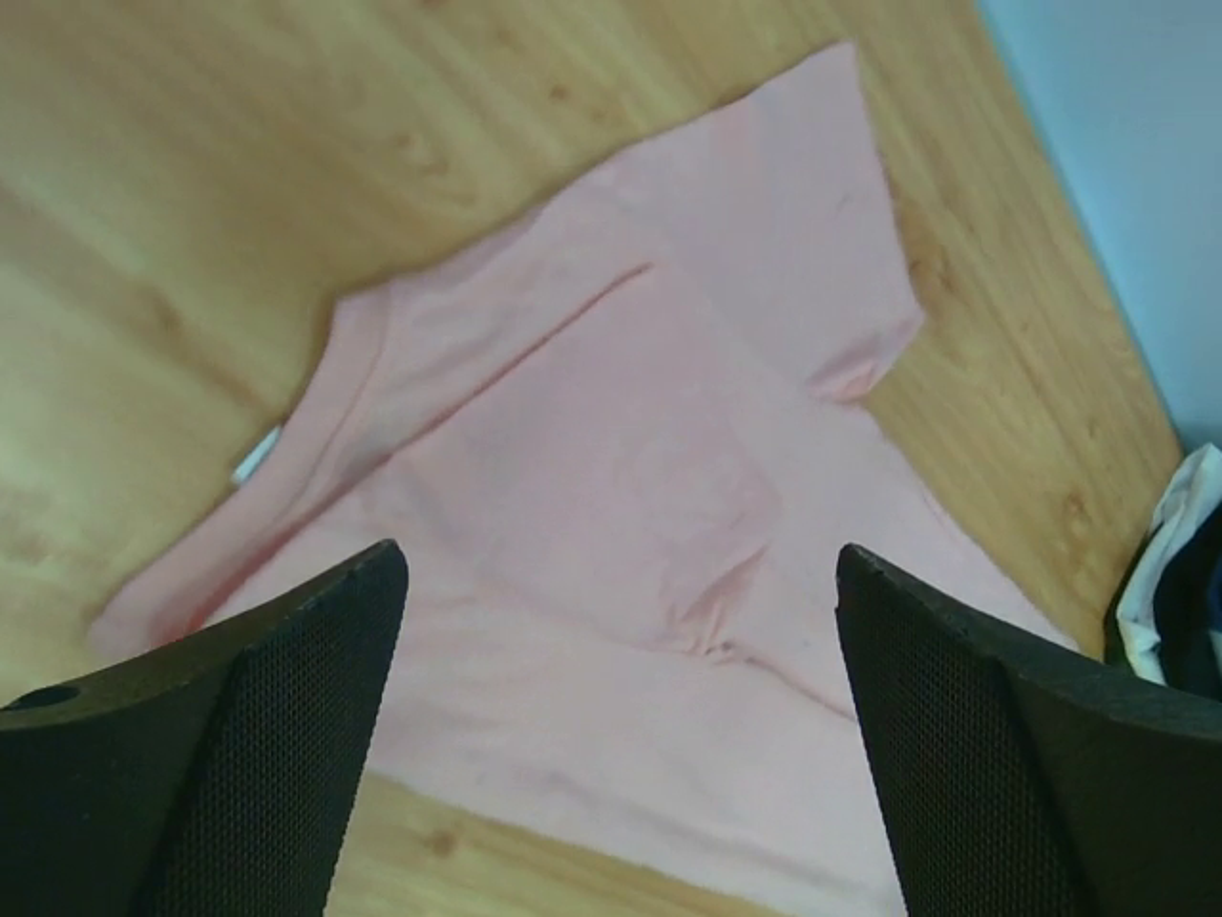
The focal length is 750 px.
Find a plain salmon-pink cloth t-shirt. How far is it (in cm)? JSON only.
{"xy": [608, 440], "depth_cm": 37.9}
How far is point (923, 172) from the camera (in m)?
0.47
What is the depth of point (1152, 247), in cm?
58.9
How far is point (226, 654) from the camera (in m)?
0.09
